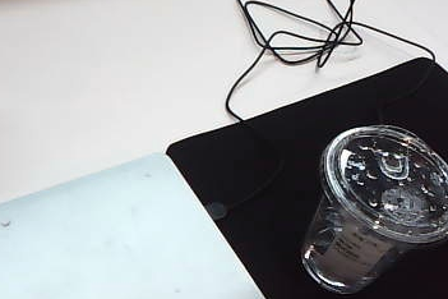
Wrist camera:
Judging by the image, how wide do you think the cup @ (392, 201) is?
(A) 2.3 in
(B) 4.4 in
B
